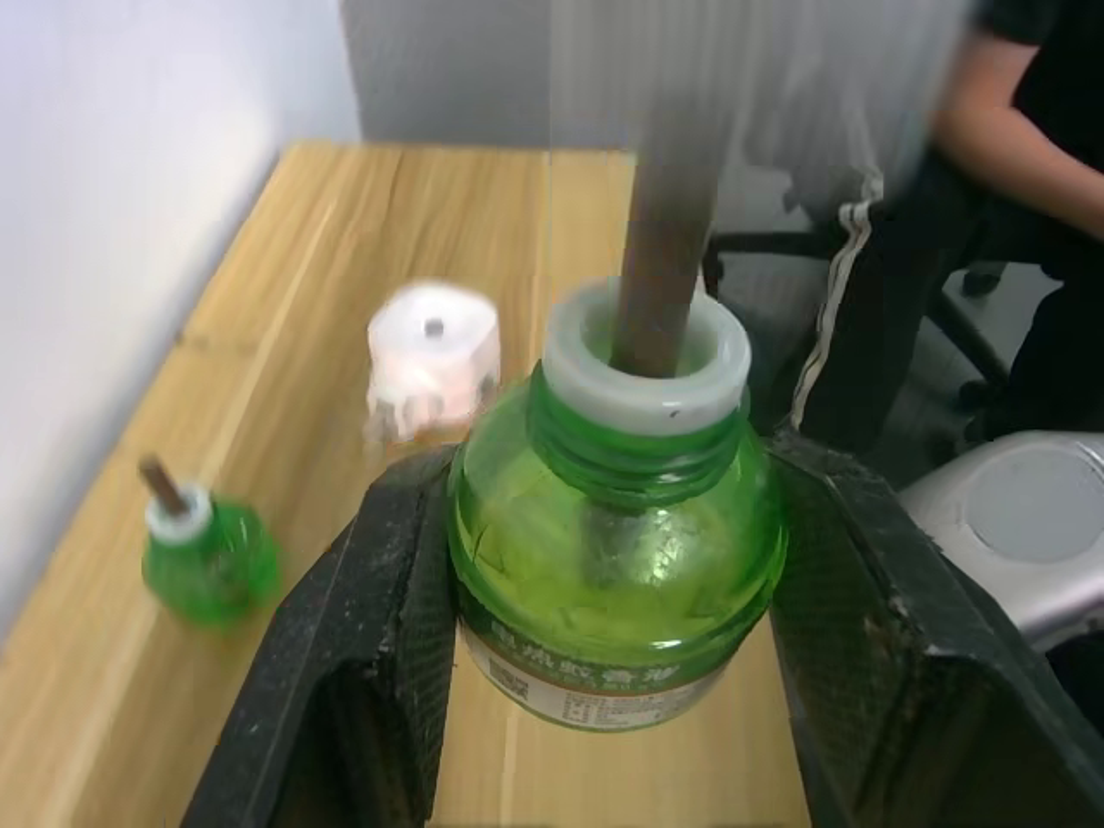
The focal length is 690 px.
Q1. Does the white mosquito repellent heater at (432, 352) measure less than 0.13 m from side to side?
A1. yes

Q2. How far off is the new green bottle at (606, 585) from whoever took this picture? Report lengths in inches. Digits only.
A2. 2.8

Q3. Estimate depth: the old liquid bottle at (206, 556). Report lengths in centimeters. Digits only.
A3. 24.8

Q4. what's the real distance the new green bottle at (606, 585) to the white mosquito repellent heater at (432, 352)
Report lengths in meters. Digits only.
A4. 0.248

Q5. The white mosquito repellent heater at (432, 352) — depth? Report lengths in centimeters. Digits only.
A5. 30.9

